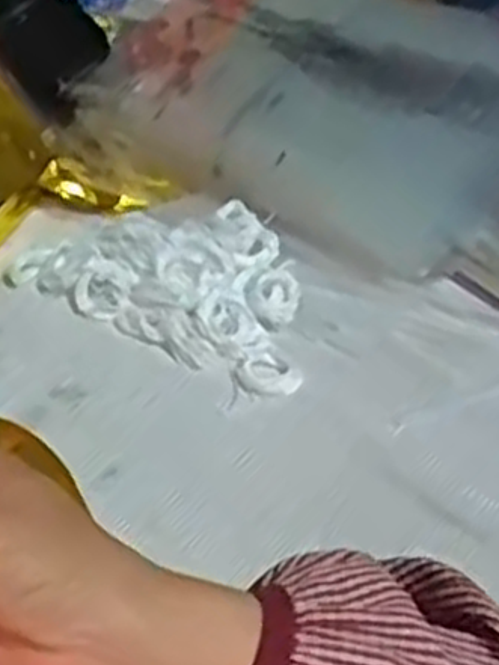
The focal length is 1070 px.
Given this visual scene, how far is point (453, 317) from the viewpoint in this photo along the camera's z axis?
584 millimetres

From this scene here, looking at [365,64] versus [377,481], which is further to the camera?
[365,64]

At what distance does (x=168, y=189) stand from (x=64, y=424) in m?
0.182

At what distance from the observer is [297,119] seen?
631 millimetres

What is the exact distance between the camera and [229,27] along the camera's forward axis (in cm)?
67.9

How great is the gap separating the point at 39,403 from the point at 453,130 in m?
0.280

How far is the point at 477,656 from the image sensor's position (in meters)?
0.348

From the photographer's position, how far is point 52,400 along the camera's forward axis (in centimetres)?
53.4

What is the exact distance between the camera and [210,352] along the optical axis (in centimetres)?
55.6

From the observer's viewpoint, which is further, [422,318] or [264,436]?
[422,318]

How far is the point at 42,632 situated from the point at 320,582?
0.094 metres

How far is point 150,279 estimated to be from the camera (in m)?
0.569

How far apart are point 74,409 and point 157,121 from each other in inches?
7.70

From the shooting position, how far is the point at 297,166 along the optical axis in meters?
0.610

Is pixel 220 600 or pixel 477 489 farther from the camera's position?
pixel 477 489

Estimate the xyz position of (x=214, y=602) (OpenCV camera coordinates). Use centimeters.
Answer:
(-1.1, 8.7, 34.4)

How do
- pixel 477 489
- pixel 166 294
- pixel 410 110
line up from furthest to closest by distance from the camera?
pixel 410 110 → pixel 166 294 → pixel 477 489

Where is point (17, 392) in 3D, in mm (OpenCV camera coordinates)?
(-117, 30, 535)

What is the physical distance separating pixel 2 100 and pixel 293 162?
19.6 cm

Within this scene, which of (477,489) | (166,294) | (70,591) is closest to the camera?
(70,591)

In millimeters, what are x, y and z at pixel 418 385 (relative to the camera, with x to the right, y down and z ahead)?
(85, 27, 545)

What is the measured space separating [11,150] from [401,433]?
302mm

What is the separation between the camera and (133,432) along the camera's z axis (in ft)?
1.728
